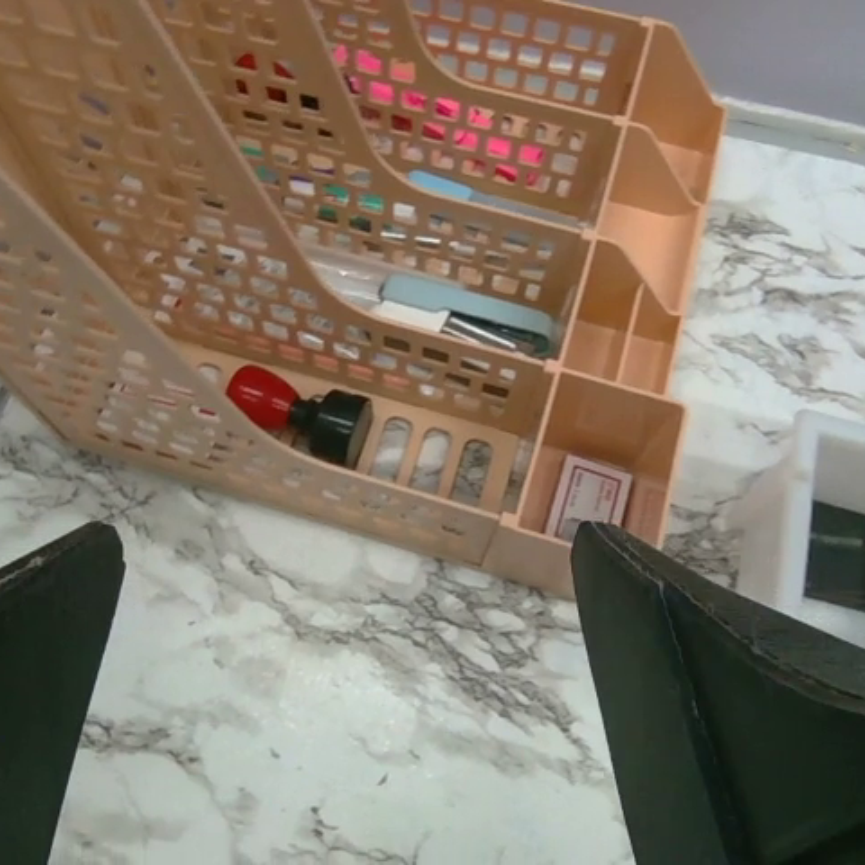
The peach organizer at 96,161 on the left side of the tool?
Yep
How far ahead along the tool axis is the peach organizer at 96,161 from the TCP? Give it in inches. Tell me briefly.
Around 8.7 inches to go.
